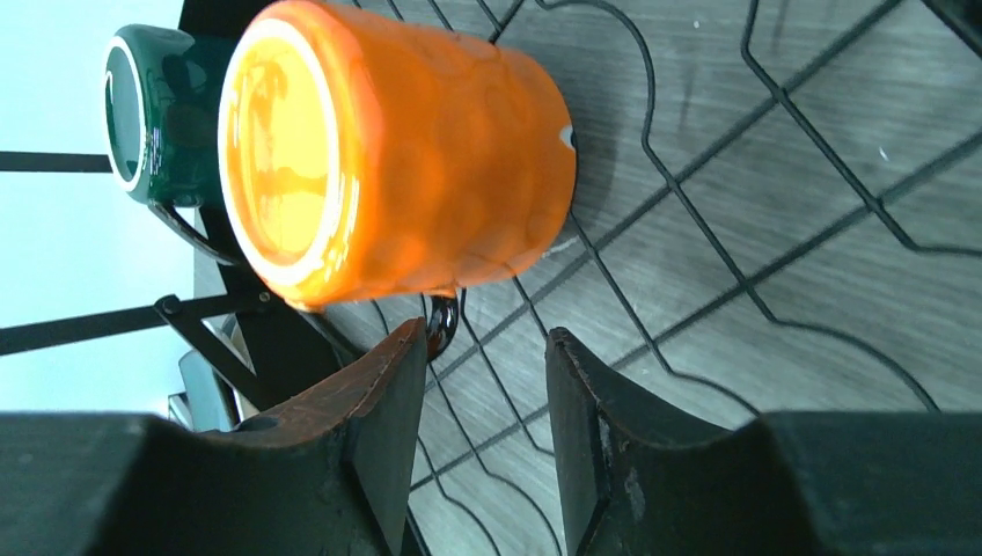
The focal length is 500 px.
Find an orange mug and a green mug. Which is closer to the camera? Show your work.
Orange mug: pixel (393, 151), depth ≈ 12.2 cm
Green mug: pixel (146, 116), depth ≈ 21.8 cm
Depths: 12.2 < 21.8
Closer to the camera: orange mug
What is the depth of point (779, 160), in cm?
15.1
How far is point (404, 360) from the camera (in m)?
0.114
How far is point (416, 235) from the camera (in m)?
0.134
